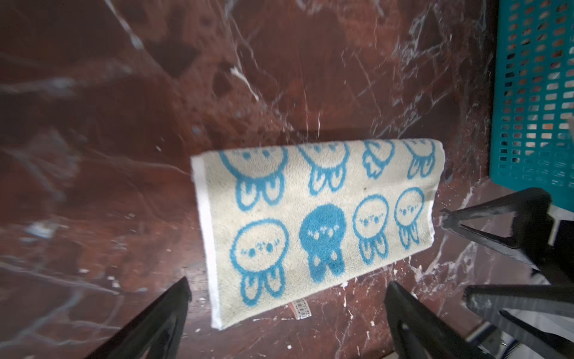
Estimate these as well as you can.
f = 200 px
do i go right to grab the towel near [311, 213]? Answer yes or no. yes
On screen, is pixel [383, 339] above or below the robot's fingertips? In the image, pixel [383, 339] is below the robot's fingertips.
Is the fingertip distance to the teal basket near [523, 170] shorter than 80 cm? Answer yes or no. yes
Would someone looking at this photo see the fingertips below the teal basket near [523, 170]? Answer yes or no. Yes.
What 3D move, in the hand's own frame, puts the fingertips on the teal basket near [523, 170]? Move 32.5 cm to the right, 2.5 cm down and 18.3 cm forward.
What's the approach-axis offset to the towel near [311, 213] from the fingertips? About 8.4 cm along the axis.
